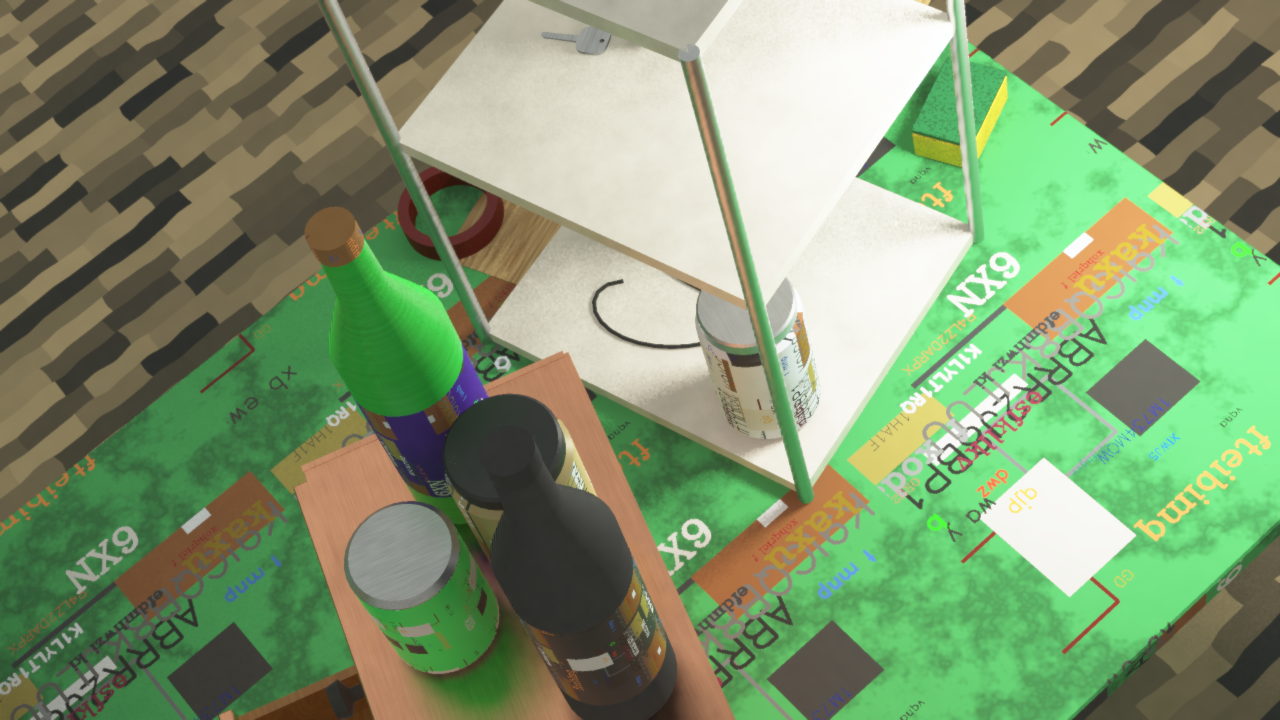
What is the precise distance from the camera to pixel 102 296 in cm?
293.8

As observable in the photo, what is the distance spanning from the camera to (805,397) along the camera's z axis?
1780 millimetres

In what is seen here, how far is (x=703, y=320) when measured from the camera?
170.5cm

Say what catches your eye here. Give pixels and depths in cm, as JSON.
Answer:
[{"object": "bottle", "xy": [395, 356], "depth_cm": 127.3}, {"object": "jar", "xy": [744, 364], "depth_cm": 170.3}]

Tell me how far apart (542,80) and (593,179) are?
111 millimetres

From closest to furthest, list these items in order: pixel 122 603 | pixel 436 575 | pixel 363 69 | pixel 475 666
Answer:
pixel 436 575 → pixel 475 666 → pixel 363 69 → pixel 122 603

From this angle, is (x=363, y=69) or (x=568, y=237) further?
(x=568, y=237)

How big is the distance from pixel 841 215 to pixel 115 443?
69.6 centimetres

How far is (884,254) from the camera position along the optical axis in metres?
1.89

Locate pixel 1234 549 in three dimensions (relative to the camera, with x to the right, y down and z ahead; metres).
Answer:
(0.475, 0.151, 1.702)

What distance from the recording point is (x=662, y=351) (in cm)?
187.9

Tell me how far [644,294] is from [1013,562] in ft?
1.36

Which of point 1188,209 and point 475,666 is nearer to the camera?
point 475,666

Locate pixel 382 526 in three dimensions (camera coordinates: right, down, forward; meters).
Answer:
(-0.160, 0.103, 1.324)

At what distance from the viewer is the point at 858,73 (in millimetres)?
1630

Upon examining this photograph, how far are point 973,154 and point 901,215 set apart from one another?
0.453 ft

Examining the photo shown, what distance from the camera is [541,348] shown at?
190.5 cm

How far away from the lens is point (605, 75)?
167.6 centimetres
